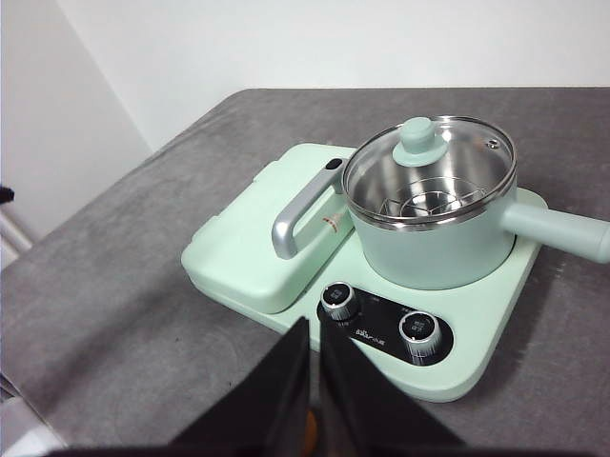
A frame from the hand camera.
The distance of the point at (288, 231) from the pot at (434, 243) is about 14.7 cm.
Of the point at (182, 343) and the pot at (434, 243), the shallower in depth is the pot at (434, 243).
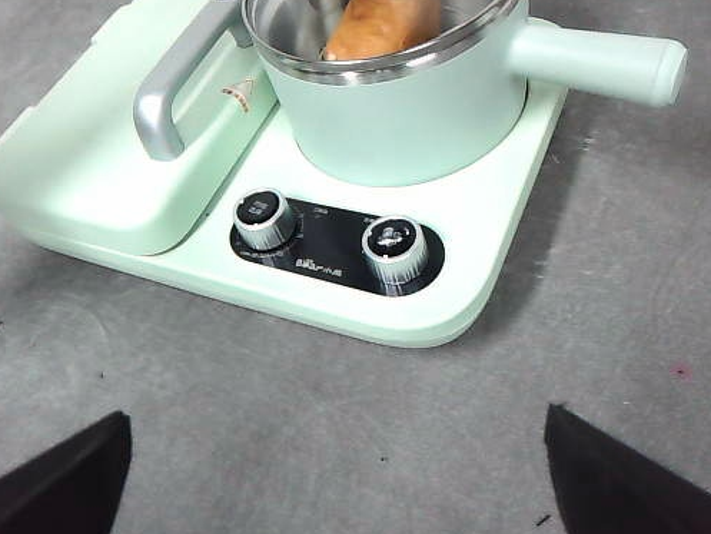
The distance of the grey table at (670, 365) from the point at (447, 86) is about 18.9 cm.
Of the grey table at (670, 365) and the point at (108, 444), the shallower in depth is the point at (108, 444).
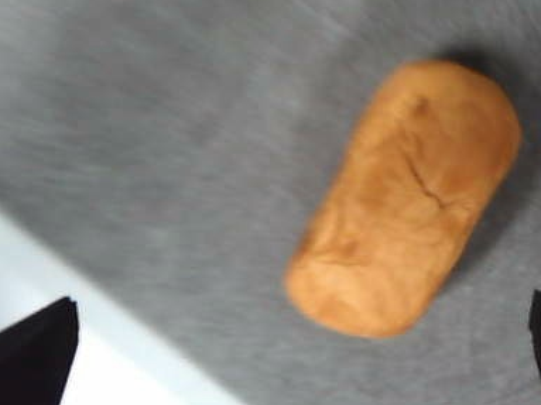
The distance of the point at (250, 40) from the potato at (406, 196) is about 9.8 cm.
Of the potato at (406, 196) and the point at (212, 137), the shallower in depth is the potato at (406, 196).
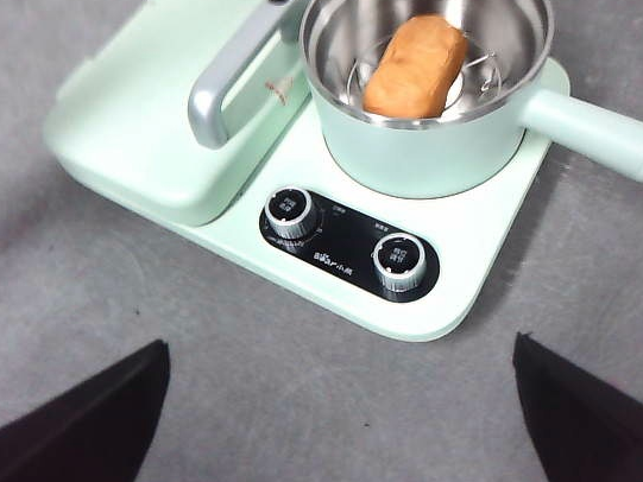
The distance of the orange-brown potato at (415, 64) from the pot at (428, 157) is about 5.7 cm.
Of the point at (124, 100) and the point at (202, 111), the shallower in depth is the point at (202, 111).
